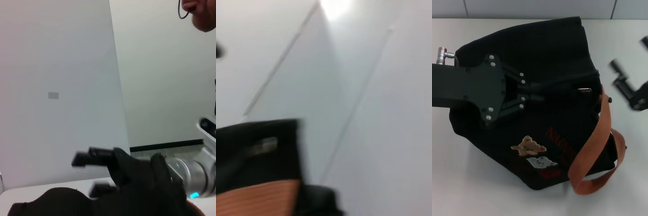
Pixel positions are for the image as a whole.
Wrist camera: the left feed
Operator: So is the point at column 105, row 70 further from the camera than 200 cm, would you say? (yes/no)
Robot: no
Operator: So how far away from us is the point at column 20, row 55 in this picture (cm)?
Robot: 76.7 cm
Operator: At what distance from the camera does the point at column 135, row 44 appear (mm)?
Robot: 2361 mm
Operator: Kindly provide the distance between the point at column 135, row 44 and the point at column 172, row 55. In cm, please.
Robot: 34.1 cm
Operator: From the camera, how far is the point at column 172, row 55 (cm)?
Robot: 239.1 cm
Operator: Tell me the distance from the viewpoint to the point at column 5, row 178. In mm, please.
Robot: 825 mm
